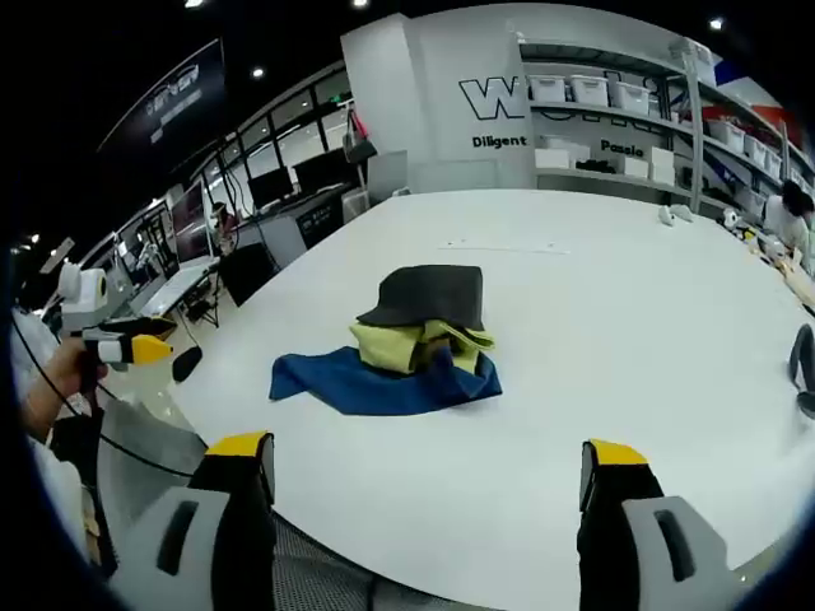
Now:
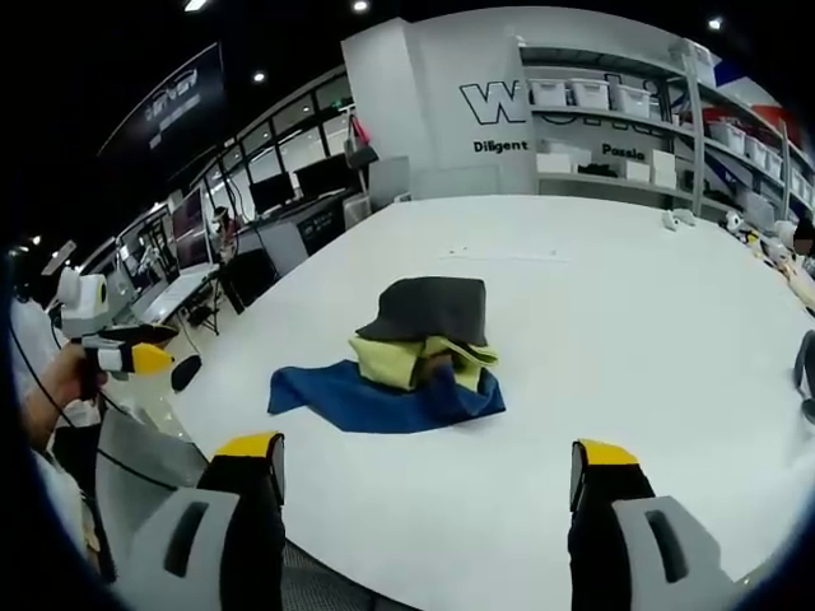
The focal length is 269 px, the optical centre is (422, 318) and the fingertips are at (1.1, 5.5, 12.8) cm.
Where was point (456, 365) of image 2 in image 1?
[454, 349]
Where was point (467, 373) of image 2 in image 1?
[465, 357]
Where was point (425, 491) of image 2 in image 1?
[425, 472]
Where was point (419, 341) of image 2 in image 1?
[418, 326]
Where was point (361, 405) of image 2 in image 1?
[361, 389]
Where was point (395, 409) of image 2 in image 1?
[395, 392]
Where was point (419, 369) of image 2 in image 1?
[418, 353]
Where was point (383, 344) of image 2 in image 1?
[384, 330]
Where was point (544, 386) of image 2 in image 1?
[540, 371]
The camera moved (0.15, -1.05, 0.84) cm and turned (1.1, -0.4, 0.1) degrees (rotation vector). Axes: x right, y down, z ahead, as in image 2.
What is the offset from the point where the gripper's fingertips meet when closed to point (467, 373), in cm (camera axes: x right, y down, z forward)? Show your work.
Same point in image 1: (465, 357)
Lens distortion: too large to triangulate
Depth by eye ≈ 26.8 cm
Right of the camera ≈ 4.6 cm
Down from the camera ≈ 5.6 cm
From the fingertips = (right, down, depth) − fingertips = (4.6, 5.6, 26.8) − (1.1, 5.5, 12.8) = (3.5, 0.1, 14.0) cm
Would closing now pinch that exact spot? no
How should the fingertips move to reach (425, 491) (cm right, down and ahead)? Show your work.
Same point in image 1: (425, 472)
Lens distortion: too large to triangulate
Depth by eye ≈ 20.6 cm
Right of the camera ≈ 0.3 cm
Down from the camera ≈ 15.6 cm
From the fingertips = (right, down, depth) − fingertips = (0.3, 15.6, 20.6) − (1.1, 5.5, 12.8) = (-0.8, 10.1, 7.8) cm
Would closing now pinch that exact spot? no
